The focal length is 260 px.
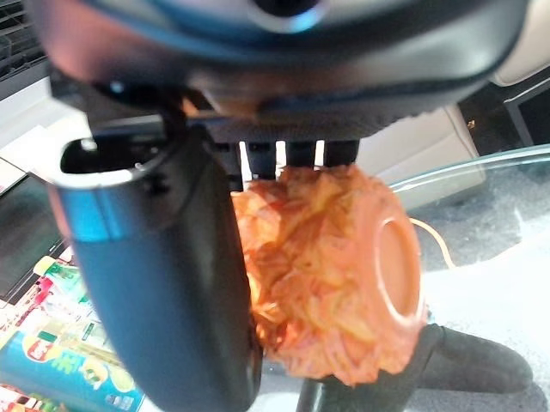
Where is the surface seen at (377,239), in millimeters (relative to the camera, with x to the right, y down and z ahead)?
(37, 9, 90)

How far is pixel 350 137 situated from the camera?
0.267 feet

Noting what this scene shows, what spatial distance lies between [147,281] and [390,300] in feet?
0.246

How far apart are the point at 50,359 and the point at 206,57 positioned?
0.437 meters

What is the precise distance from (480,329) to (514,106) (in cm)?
46.0

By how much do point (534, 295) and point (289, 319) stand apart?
0.161 metres

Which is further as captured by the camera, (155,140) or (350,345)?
(350,345)

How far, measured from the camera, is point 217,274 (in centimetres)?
6.2

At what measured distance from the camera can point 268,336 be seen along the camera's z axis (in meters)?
0.082

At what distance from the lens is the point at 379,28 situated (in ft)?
0.142

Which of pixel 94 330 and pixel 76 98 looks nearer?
pixel 76 98

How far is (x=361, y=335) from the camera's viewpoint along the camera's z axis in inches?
3.13

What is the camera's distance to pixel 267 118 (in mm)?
64

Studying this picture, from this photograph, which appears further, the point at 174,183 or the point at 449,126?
the point at 449,126

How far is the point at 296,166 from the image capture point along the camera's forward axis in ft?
0.345

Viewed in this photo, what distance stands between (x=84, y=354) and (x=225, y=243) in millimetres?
419

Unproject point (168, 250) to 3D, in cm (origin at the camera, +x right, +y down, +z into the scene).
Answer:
(-2.2, 0.8, 5.4)

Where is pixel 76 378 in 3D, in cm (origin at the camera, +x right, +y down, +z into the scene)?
(-24.6, 21.1, 32.2)

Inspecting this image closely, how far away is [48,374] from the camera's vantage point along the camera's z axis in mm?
311

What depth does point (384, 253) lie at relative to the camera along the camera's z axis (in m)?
0.091

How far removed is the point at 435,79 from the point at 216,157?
4.8 centimetres

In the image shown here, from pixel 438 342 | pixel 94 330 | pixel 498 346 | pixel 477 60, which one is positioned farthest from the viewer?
pixel 94 330

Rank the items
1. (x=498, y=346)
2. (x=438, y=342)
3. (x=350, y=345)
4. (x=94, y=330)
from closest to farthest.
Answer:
(x=350, y=345) → (x=498, y=346) → (x=438, y=342) → (x=94, y=330)
